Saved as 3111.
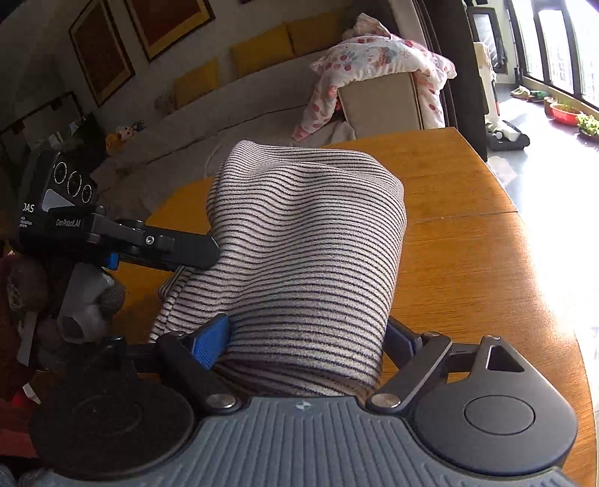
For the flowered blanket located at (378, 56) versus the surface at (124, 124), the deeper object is the surface at (124, 124).
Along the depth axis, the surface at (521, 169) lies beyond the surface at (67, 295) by 95.5 centimeters.
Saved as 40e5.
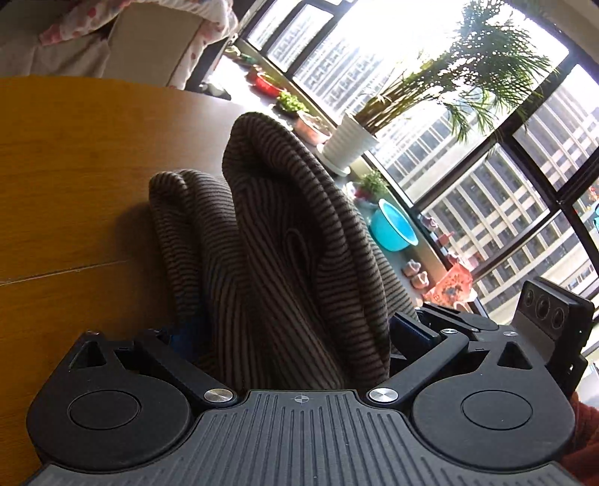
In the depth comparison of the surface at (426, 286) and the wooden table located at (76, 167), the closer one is the wooden table located at (76, 167).
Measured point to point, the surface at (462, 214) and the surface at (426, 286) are 60.0 centimeters apart.
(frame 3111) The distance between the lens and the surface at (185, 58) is 151.6 centimeters.
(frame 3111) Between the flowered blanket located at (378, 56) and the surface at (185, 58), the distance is 162.5 centimeters.
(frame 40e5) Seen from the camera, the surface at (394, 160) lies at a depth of 202.2 centimeters.
